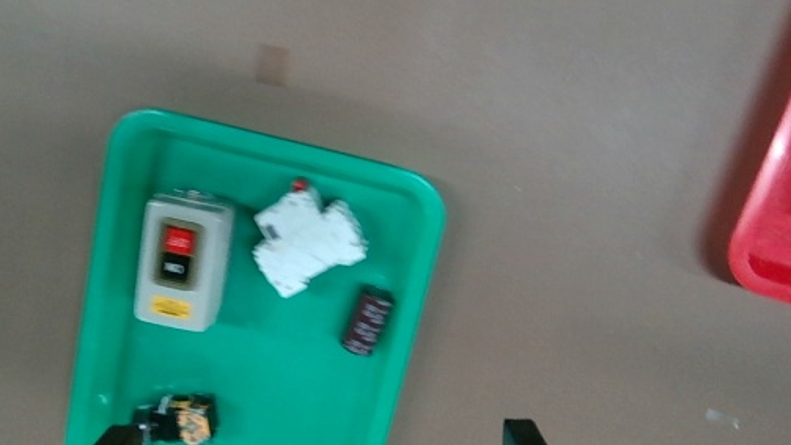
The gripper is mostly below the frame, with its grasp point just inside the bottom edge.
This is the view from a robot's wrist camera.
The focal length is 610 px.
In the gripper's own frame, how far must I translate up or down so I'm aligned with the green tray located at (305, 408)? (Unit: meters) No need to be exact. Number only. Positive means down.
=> 0.15
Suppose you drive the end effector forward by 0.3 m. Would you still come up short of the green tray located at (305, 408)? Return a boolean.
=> true
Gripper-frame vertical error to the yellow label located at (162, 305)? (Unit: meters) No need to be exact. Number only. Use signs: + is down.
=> 0.04
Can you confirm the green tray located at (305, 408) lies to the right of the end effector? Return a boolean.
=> false
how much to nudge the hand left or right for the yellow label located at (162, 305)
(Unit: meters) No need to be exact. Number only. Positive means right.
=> -0.14
